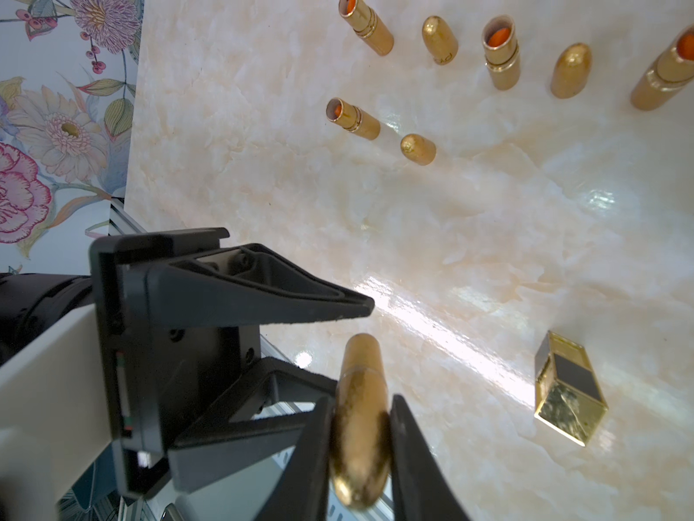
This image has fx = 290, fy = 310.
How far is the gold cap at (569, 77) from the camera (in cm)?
17.0
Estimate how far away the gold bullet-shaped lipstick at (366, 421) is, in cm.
8.1
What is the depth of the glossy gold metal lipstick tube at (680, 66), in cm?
13.8
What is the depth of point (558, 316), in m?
0.202
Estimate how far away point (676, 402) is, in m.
0.175
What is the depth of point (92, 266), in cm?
9.9
